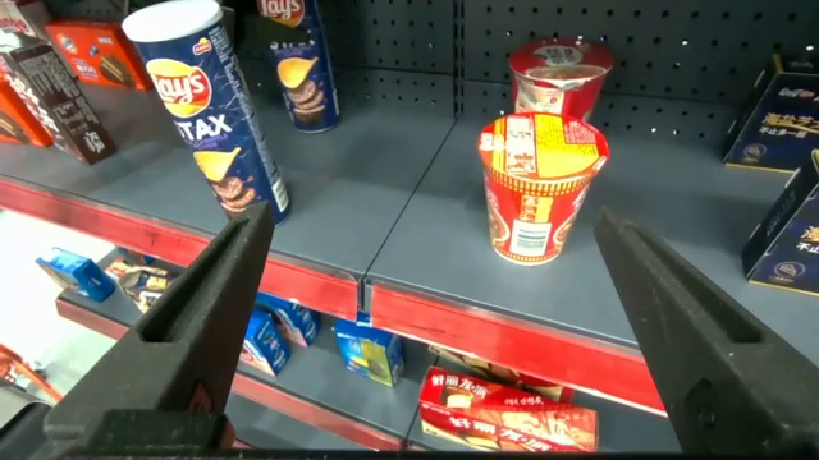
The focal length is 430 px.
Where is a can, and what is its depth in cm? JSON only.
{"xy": [174, 31], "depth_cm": 30.3}
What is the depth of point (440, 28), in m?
0.51
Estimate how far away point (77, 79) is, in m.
0.78
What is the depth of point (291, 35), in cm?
48.7
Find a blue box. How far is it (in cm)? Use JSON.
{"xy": [72, 268], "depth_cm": 88.9}
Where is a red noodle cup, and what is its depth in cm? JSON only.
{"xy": [541, 148], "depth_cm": 32.5}
